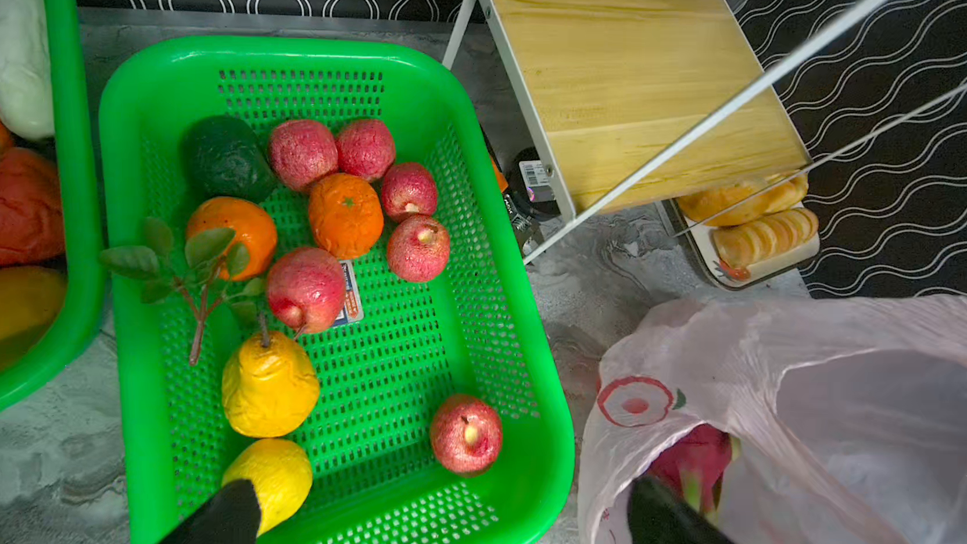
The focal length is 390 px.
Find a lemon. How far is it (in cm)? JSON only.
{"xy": [275, 476], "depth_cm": 25.6}
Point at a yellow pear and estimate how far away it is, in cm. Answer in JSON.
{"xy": [268, 384], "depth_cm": 25.2}
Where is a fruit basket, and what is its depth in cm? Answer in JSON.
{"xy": [550, 377], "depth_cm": 29.2}
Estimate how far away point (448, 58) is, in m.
0.378
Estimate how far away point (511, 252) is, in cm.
31.1
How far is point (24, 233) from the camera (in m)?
0.257
